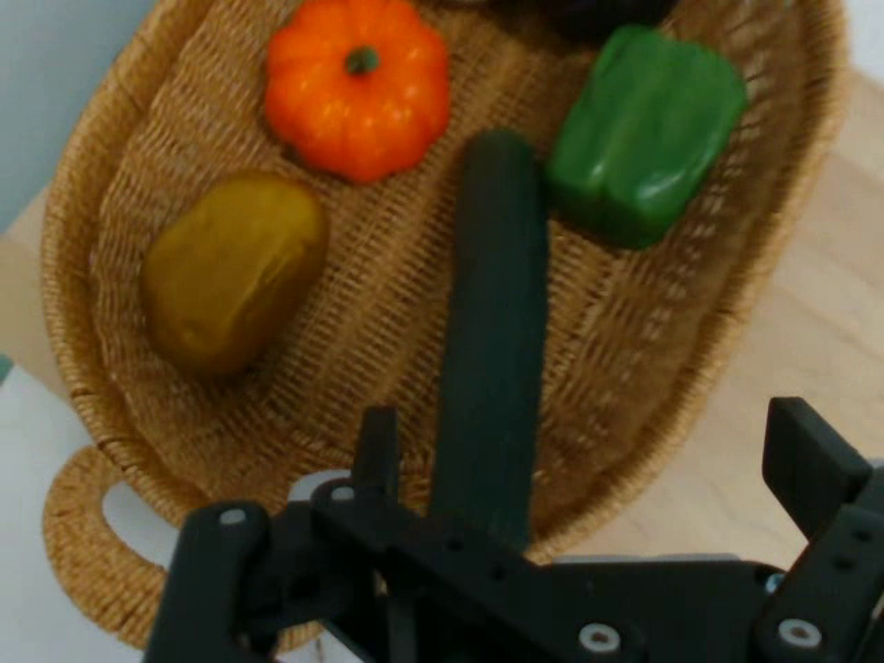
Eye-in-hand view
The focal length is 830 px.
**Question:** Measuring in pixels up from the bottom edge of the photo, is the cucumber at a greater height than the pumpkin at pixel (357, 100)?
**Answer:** No

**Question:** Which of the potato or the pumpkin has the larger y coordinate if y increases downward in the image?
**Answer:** The potato

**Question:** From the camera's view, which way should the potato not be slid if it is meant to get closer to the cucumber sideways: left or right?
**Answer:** Left

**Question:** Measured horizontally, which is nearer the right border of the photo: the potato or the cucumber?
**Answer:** The cucumber

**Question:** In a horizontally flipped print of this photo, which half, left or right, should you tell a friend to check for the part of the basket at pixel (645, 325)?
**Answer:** Left

